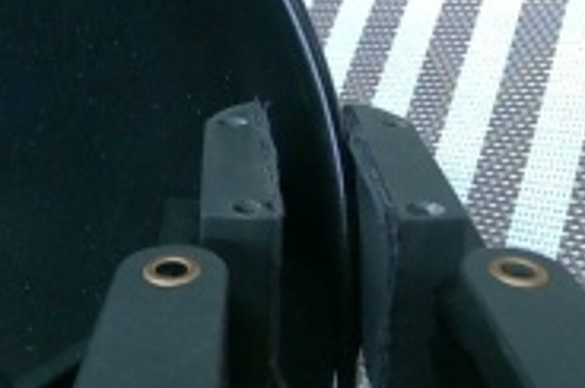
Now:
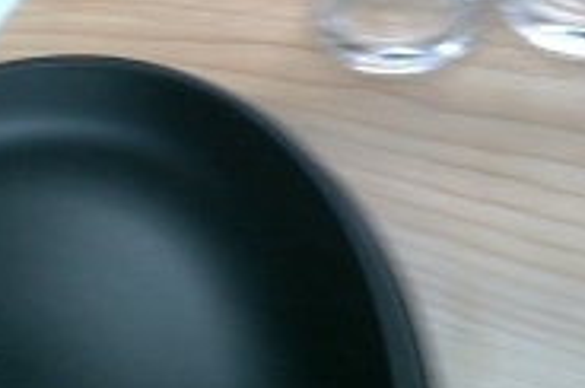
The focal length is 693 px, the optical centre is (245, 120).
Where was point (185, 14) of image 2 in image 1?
out of view
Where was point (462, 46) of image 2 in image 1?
out of view
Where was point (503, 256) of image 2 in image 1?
out of view
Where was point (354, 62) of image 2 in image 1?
out of view
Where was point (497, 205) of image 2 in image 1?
out of view
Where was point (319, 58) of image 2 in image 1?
out of view
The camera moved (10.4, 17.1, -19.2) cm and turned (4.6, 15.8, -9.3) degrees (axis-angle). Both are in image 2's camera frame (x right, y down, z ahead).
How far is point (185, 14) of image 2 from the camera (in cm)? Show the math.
Match in image 1: out of view, so can't triangulate
Depth ≈ 26.6 cm
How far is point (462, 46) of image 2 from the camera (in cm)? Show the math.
Match in image 1: out of view, so can't triangulate
Depth ≈ 22.0 cm
